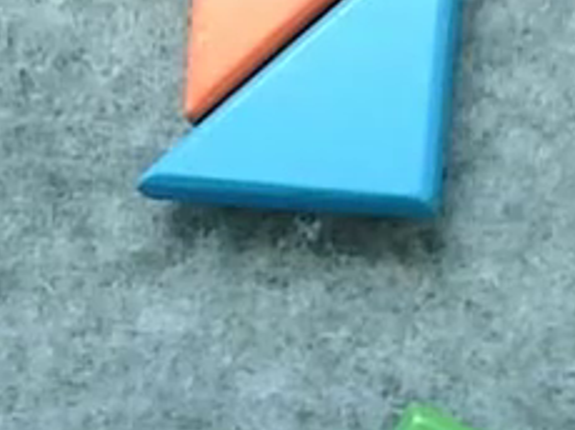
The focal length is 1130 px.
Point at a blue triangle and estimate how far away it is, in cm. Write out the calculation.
Location: (338, 128)
Edges: (295, 42), (439, 206)
Apparent size = √((439 − 295)² + (206 − 42)²) = 218 px
Actual size ≈ 2.5 cm
Distance = focal length × actual size ÷ apparent size = 1130 × 2.5 ÷ 218 = 13.0 cm
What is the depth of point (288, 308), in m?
0.134
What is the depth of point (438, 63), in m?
0.124
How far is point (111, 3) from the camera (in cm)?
13.9
